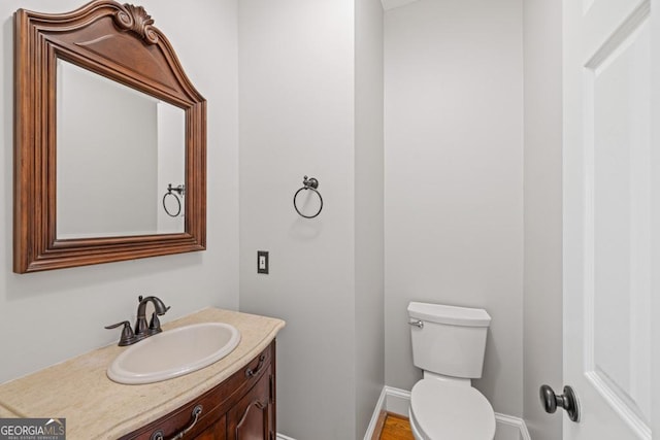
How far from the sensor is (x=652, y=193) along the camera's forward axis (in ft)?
1.38

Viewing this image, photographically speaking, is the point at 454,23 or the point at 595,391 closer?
the point at 595,391

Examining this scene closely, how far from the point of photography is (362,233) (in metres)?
1.50

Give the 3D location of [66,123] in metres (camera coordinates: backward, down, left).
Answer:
(-0.94, -0.32, 0.86)

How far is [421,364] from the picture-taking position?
67.5 inches

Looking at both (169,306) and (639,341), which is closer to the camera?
(639,341)

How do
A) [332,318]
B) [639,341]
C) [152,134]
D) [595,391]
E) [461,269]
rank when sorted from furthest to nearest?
[461,269]
[332,318]
[152,134]
[595,391]
[639,341]

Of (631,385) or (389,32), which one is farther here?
(389,32)

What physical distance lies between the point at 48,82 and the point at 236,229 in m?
0.95

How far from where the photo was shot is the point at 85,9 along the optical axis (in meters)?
0.95

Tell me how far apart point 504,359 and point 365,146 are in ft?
4.96

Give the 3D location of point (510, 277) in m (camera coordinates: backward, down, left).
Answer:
(-1.70, 0.34, -1.07)

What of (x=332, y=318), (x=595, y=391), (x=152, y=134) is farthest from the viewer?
(x=332, y=318)

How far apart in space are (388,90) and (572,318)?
5.58 feet

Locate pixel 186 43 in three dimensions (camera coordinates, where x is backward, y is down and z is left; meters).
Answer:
(-1.34, -0.82, 0.67)

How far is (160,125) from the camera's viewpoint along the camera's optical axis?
4.07ft

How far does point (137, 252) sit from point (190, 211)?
295mm

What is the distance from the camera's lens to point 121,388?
0.77m

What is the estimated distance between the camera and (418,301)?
1.88 m

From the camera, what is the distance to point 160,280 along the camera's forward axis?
1.24 m

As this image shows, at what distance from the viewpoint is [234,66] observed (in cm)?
162

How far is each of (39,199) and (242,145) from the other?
0.94 m

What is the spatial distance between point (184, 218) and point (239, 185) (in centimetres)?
40
